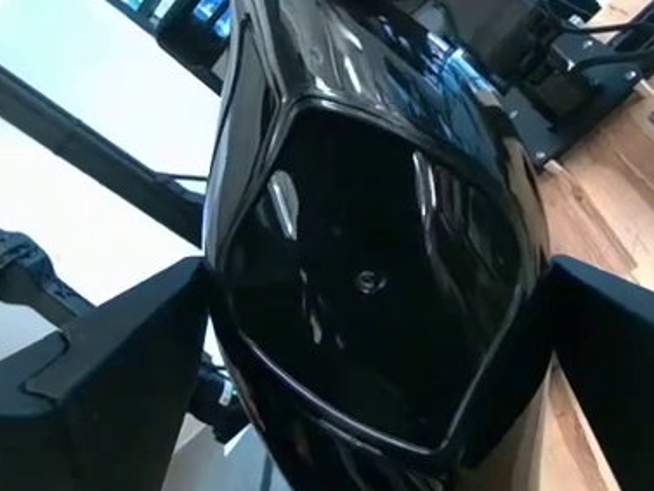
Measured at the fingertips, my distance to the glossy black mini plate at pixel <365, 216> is 0.025 m.
